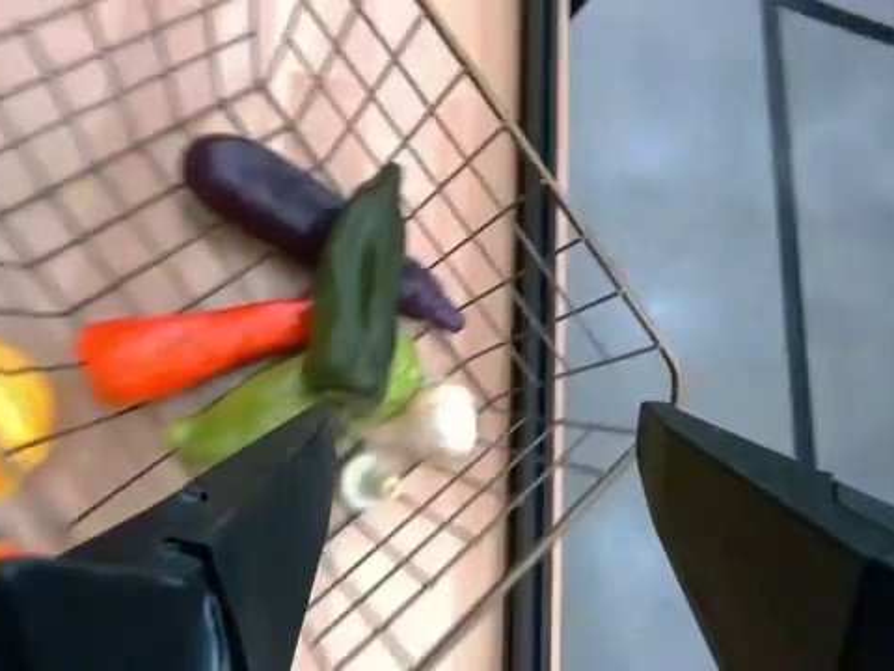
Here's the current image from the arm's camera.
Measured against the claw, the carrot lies left.
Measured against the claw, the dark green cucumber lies left.
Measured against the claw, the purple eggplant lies left.
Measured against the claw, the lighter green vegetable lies left.
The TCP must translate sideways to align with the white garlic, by 0.6 cm left.
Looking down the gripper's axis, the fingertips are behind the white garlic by 17.6 cm.
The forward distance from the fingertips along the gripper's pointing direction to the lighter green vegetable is 15.2 cm.
